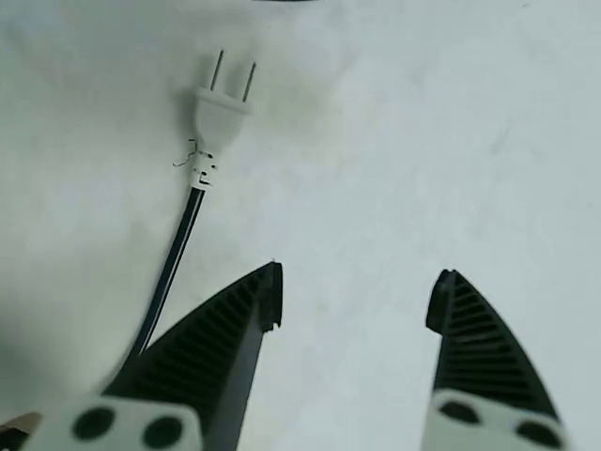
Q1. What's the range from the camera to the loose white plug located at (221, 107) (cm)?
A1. About 17.0 centimeters from the camera.

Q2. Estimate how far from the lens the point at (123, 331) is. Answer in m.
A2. The depth is 0.181 meters.

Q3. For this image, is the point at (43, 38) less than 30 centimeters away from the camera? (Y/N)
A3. Y

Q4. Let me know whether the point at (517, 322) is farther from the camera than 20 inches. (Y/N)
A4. N

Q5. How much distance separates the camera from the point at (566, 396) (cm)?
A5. Depth: 23.6 centimeters.

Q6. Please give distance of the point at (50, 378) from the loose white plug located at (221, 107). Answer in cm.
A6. About 13.4 centimeters apart.

